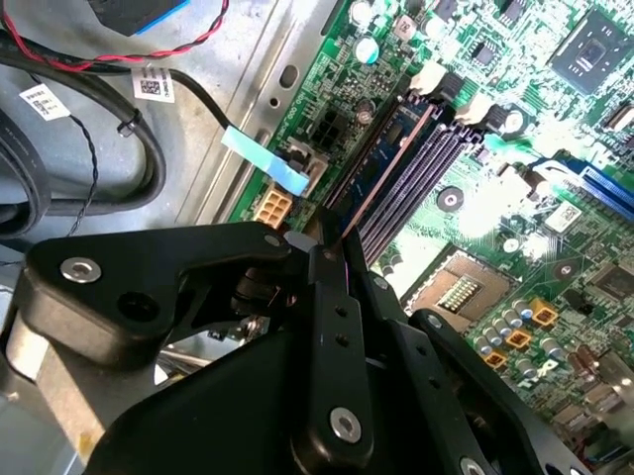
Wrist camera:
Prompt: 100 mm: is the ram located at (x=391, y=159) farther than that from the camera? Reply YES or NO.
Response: YES.

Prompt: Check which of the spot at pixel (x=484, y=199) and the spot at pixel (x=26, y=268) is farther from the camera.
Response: spot at pixel (x=484, y=199)

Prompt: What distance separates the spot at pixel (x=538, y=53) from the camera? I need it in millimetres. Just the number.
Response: 143

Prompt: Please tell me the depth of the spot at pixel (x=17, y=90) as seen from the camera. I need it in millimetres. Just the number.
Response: 156

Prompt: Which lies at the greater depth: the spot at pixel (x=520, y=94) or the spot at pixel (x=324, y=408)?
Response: spot at pixel (x=520, y=94)

